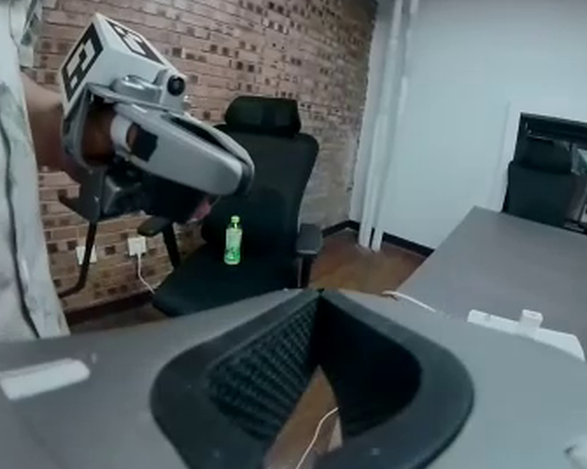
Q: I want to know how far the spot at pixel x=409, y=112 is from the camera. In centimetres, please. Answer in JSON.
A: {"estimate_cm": 179.4}
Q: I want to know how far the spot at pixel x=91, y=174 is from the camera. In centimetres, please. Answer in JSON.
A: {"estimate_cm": 16.5}
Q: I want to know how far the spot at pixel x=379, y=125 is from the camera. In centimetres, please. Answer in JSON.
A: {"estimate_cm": 180.3}
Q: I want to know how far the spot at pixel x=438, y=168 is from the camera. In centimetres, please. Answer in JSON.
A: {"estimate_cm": 177.9}
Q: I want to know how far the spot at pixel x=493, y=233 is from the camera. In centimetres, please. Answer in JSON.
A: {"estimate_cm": 81.9}
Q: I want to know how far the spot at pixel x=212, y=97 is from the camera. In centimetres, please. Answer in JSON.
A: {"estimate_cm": 117.4}
